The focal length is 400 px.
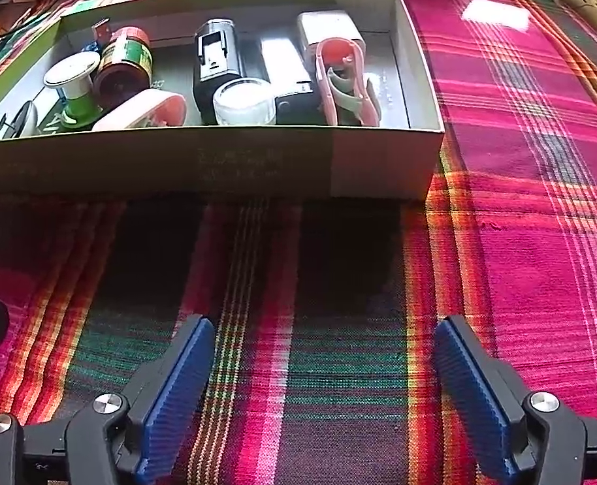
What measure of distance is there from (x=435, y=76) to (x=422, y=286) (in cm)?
13.8

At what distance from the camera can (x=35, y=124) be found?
6.92 inches

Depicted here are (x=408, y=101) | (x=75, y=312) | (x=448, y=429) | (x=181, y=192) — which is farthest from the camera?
(x=408, y=101)

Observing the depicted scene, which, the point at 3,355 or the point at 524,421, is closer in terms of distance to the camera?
the point at 524,421

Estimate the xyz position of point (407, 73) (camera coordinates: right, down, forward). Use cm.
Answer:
(5.4, -8.5, 18.4)

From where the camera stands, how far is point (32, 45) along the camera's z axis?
0.670 ft

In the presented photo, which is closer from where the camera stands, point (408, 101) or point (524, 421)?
point (524, 421)

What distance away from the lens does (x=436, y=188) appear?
6.17 inches

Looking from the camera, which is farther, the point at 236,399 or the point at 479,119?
the point at 479,119

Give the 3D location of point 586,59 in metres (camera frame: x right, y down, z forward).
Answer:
(0.218, -0.137, 0.224)

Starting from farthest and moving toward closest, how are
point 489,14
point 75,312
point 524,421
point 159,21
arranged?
point 489,14 > point 159,21 > point 75,312 > point 524,421

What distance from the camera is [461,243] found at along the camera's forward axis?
0.464 ft

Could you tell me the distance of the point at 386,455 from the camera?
0.102m

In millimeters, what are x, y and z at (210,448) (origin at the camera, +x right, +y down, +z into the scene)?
(-26, 61, 106)

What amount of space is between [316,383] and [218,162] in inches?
3.30

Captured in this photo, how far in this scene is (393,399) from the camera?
11.2 centimetres

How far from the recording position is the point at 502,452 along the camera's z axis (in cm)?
6.3

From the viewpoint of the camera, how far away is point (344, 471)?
100 mm

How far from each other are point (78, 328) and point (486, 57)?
0.270m

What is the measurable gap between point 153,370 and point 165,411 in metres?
0.012

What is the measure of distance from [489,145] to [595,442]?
146mm

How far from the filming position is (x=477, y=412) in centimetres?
7.8
